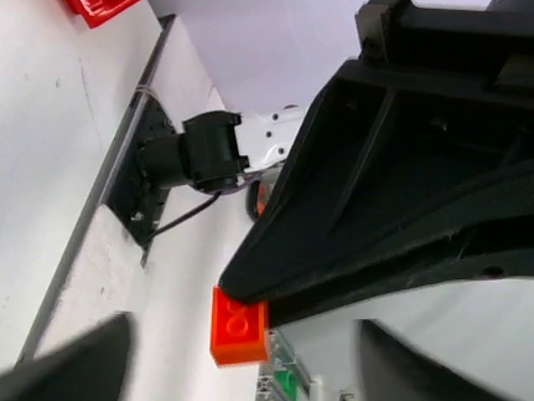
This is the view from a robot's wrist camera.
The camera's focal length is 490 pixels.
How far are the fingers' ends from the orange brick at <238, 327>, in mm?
5 mm
